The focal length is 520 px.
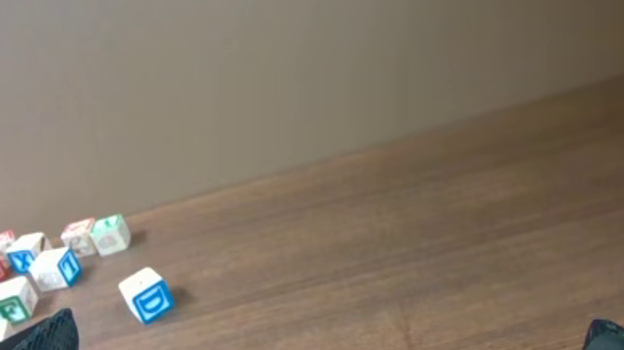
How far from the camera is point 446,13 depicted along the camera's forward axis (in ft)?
1.98

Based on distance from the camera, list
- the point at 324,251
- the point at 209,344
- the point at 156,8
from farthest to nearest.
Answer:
the point at 156,8, the point at 324,251, the point at 209,344

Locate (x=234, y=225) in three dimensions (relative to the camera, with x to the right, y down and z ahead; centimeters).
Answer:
(-8.3, 5.4, 56.5)

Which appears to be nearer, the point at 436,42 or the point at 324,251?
the point at 324,251

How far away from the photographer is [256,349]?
38.7cm

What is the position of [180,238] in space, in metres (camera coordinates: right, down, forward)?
(-0.140, 0.068, 0.569)

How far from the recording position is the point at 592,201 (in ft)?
1.43

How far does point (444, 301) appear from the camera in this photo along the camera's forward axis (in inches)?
14.93

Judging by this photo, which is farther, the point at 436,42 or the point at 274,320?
the point at 436,42

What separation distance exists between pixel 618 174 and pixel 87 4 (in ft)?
1.82

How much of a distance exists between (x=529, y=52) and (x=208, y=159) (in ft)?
1.38

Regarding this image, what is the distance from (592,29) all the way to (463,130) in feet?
0.69

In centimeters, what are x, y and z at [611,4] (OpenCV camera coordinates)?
(37.1, -21.2, 62.0)

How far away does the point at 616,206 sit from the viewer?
42.4cm

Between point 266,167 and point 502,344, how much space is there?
1.281 ft

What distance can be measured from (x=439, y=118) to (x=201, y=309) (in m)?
0.38

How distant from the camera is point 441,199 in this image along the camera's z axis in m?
0.50

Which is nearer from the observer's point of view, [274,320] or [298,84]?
[274,320]

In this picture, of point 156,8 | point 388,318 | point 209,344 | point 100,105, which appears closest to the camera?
point 388,318

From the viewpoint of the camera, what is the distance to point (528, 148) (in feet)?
1.80

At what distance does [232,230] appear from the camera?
1.817ft

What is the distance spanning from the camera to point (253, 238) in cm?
52.9

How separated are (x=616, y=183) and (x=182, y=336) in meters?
0.39
